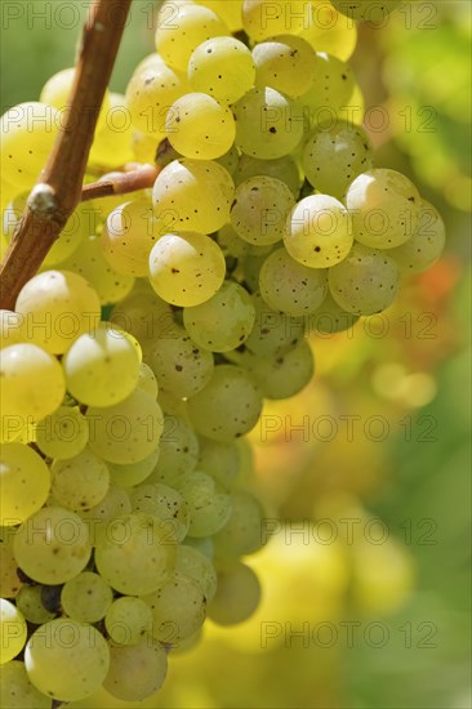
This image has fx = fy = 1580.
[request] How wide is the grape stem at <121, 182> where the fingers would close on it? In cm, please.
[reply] 0.4 cm
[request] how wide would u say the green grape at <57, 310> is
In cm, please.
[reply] 1.4 cm
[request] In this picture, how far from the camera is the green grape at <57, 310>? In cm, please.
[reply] 28.4 cm
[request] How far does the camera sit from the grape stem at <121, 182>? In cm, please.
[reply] 31.2 cm
